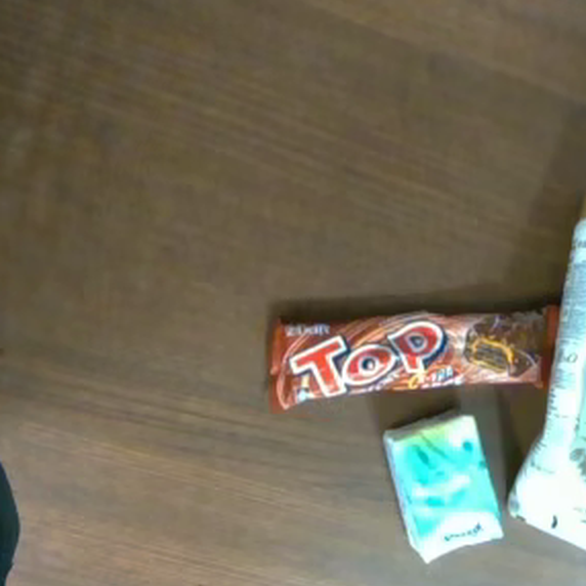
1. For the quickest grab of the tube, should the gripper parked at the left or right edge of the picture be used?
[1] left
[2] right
2
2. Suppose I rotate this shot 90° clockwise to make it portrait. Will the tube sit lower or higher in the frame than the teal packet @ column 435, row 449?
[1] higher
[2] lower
2
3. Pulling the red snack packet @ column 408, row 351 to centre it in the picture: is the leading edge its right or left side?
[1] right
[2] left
2
